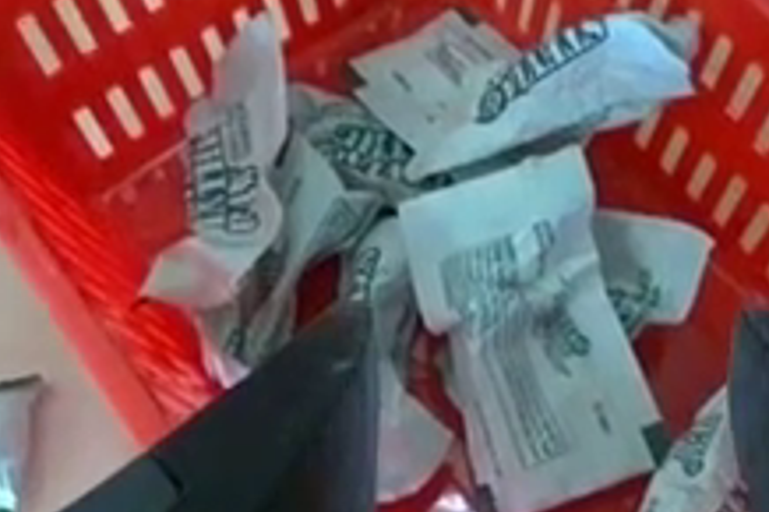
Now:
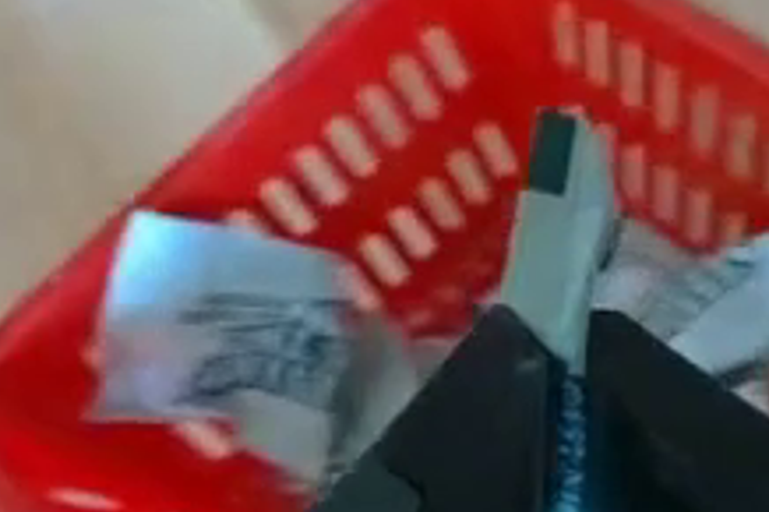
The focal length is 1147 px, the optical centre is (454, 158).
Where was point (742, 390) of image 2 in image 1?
[566, 149]
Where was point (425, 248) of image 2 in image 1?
[314, 14]
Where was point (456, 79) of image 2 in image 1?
out of view
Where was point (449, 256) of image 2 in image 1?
[332, 27]
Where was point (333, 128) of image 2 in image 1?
out of view
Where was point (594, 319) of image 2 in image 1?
on the gripper
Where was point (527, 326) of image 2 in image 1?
on the gripper
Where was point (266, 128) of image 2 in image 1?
out of view
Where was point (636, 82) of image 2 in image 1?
out of view
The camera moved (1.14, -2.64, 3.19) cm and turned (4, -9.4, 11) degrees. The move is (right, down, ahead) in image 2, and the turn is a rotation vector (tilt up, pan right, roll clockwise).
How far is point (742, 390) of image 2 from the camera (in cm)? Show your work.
In image 1: (566, 149)
Lens distortion: small
With the camera's turn undone = (566, 149) rotated by (-4, 9.4, -11) degrees = (764, 189)
Disparity in y = 189 - 390 = -201 px
Pixels from centre = 189 - 158 = 31 px
Depth = (focal length * move down - pixels from centre * move ahead) / disparity = (1147 * (-2.64) - 31 * 3.19) / (-201) = (-3028.08 - 98.89) / (-201) = -3126.97 / (-201) = 15.6 cm
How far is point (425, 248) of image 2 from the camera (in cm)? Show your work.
In image 1: (314, 14)
Lens distortion: small
With the camera's turn undone = (314, 14) rotated by (-4, 9.4, -11) degrees = (485, 106)
Disparity in y = 106 - 248 = -142 px
Pixels from centre = 106 - 158 = -52 px
Depth = (focal length * move down - pixels from centre * move ahead) / disparity = (1147 * (-2.64) - (-52) * 3.19) / (-142) = (-3028.08 - (-165.88)) / (-142) = -2862.2 / (-142) = 20.2 cm
